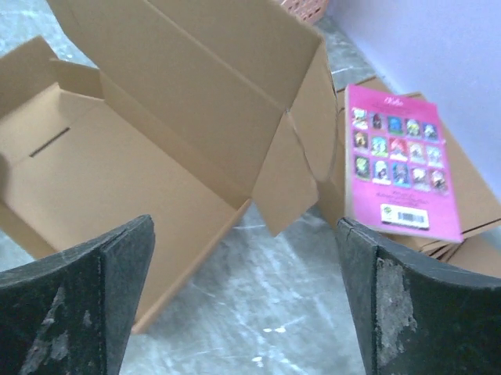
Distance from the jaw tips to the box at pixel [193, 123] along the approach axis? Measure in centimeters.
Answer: 15.7cm or so.
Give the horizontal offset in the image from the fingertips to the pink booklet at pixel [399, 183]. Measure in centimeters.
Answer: Around 16.6cm to the right.
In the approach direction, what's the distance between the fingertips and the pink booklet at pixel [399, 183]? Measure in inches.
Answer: 5.6in in the pointing direction.
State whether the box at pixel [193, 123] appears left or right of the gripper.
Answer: I'm going with left.
